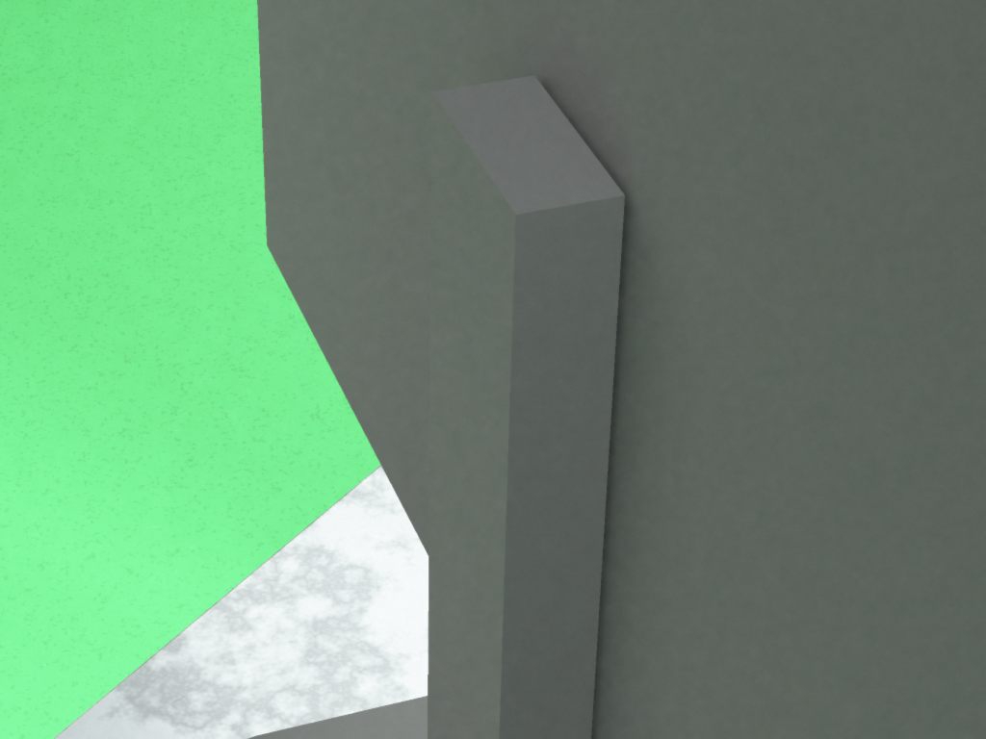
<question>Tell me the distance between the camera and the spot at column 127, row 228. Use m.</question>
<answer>Around 2.20 m</answer>
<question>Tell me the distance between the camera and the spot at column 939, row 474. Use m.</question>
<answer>Around 0.42 m</answer>
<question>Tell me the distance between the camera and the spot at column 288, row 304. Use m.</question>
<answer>Around 2.11 m</answer>
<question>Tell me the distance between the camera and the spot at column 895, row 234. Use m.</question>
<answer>Around 0.41 m</answer>
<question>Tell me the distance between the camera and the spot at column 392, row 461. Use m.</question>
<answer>Around 0.77 m</answer>
